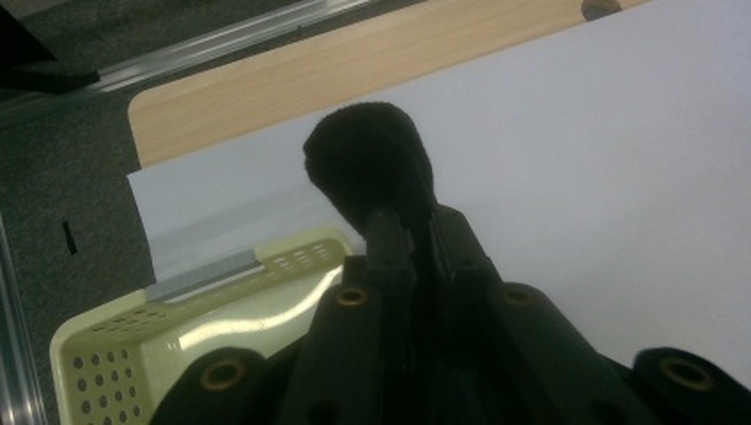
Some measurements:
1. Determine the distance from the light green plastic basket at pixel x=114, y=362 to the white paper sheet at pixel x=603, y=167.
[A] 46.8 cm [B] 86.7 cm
A
